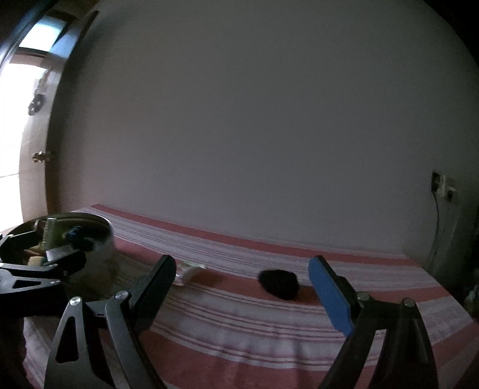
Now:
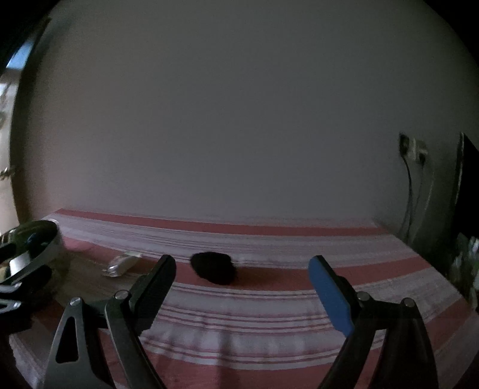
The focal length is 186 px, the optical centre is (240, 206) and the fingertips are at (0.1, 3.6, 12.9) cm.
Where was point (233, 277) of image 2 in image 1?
[295, 293]
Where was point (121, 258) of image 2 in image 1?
[185, 268]
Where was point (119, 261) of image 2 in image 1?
[184, 270]
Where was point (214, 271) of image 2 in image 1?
[281, 288]
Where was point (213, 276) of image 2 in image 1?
[279, 292]
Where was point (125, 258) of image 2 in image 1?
[189, 269]
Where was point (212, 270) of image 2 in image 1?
[279, 287]
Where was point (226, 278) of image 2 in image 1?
[289, 294]
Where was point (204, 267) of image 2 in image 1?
[272, 284]
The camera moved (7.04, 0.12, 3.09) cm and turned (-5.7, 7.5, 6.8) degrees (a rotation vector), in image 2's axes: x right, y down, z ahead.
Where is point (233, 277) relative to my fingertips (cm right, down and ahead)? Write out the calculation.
Same point in image 1: (295, 293)
Lens distortion: too large to triangulate
Estimated depth: about 23.1 cm
Right of the camera: about -1.0 cm
Down from the camera: about 9.3 cm
Offset = (right, down, depth) - fingertips = (-1.0, 9.3, 23.1) - (0.1, 3.6, 12.9) = (-1.1, 5.7, 10.2) cm
Would the fingertips close on that exact spot? no
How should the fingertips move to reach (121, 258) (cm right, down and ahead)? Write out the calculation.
Same point in image 1: (185, 268)
Lens distortion: too large to triangulate
Estimated depth: about 22.8 cm
Right of the camera: about -17.7 cm
Down from the camera: about 7.8 cm
Offset = (right, down, depth) - fingertips = (-17.7, 7.8, 22.8) - (0.1, 3.6, 12.9) = (-17.8, 4.2, 9.9) cm
Would the fingertips close on that exact spot? no
